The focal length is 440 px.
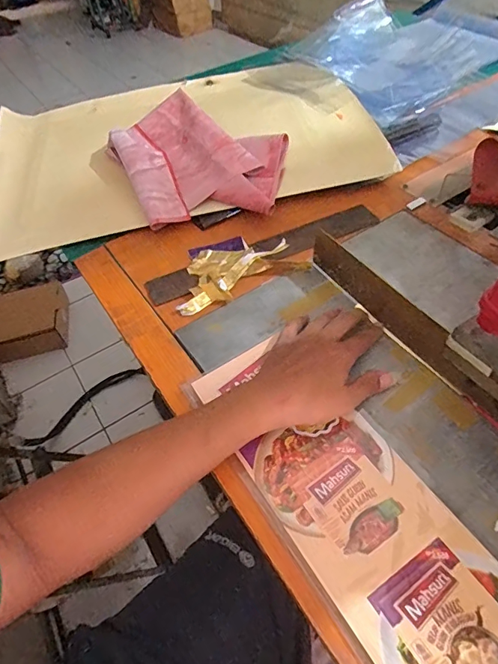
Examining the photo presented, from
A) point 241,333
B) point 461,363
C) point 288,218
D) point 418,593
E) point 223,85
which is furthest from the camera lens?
point 223,85

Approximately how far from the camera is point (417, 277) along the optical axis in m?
0.571

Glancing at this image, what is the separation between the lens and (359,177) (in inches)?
26.88

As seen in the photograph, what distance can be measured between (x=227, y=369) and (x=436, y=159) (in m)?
0.537

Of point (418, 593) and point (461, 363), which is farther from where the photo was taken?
point (461, 363)

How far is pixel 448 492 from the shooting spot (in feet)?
1.296

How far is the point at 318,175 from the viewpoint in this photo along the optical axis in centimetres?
69.4

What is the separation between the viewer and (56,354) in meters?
1.685

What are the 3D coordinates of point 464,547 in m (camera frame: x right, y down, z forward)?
(0.175, 0.174, 0.361)

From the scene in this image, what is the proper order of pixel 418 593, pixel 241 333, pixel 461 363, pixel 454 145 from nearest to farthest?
pixel 418 593 < pixel 461 363 < pixel 241 333 < pixel 454 145

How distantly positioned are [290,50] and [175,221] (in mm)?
597

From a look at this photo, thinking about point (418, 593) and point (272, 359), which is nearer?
point (418, 593)

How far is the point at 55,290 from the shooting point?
5.681 feet

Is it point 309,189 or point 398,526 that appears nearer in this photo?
point 398,526

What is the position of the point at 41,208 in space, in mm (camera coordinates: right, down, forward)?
(-346, -206, 736)

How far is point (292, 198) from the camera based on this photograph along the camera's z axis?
0.671 metres

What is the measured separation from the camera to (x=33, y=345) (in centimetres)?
164.2

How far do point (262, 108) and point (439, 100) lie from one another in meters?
0.360

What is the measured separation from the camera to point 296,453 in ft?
1.392

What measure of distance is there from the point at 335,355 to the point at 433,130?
23.87 inches

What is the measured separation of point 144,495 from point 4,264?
1842 mm

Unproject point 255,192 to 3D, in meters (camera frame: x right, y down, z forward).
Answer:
(0.010, -0.207, 0.649)

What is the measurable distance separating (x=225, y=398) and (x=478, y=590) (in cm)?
25.0
